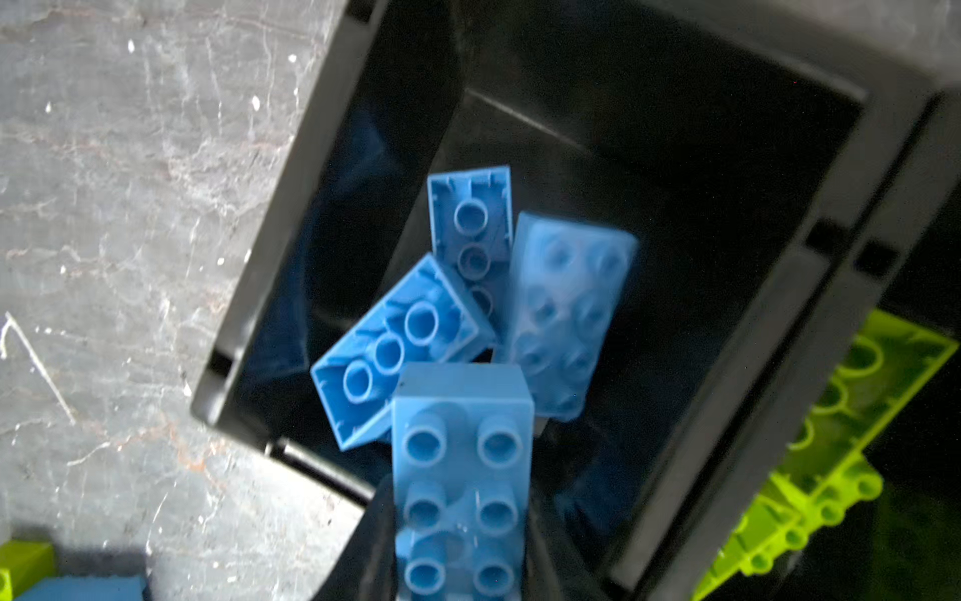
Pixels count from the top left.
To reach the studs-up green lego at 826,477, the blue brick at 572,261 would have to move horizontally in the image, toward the right.
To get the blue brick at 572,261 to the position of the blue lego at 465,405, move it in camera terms 1.4 inches left, 1.3 inches down and 1.5 inches back.
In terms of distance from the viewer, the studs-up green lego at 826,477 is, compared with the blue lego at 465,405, farther.
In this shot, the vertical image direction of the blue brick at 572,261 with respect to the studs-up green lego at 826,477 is up.
